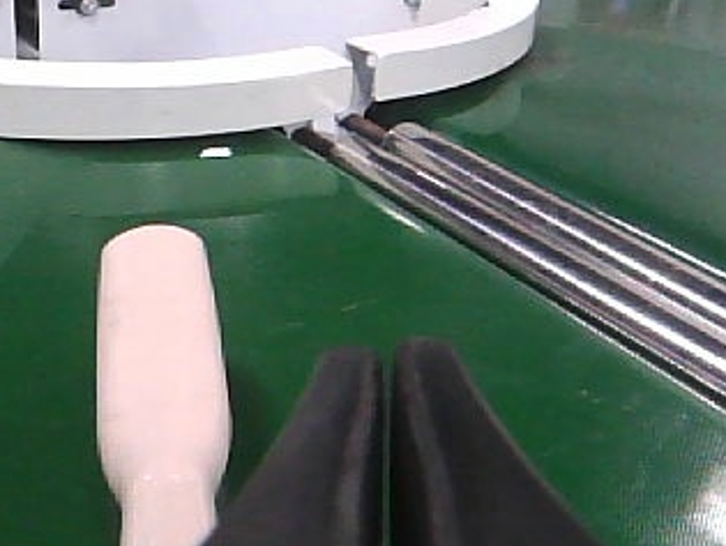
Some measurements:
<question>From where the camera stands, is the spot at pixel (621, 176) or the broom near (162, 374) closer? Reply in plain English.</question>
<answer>The broom near (162, 374) sits closer.</answer>
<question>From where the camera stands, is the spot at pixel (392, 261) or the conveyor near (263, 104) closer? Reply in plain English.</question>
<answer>The spot at pixel (392, 261) sits closer.</answer>
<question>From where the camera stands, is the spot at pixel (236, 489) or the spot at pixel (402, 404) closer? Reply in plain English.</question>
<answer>The spot at pixel (402, 404) sits closer.</answer>
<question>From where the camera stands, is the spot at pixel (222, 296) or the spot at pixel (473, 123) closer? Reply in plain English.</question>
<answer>The spot at pixel (222, 296) sits closer.</answer>
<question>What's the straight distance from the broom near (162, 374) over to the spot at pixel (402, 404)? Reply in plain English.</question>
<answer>It's about 248 mm.</answer>
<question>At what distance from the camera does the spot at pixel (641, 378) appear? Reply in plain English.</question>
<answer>470 mm from the camera.</answer>
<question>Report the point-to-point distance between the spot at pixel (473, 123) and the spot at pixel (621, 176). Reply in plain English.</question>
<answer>roughly 109 mm</answer>
